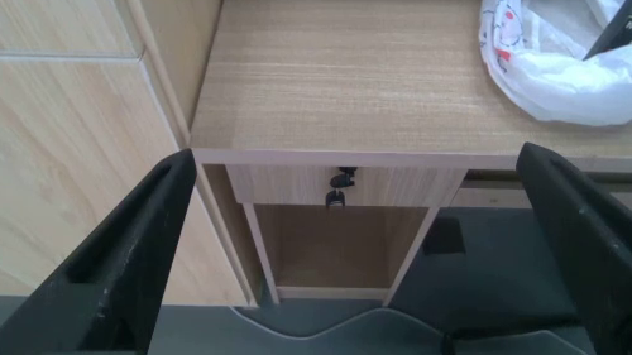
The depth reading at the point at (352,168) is 48.5cm.
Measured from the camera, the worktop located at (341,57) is 53.0cm away.
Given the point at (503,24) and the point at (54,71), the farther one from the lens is the point at (503,24).
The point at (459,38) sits 55.5cm from the camera.
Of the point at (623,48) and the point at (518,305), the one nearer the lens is the point at (623,48).
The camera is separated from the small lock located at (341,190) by 52.8cm.
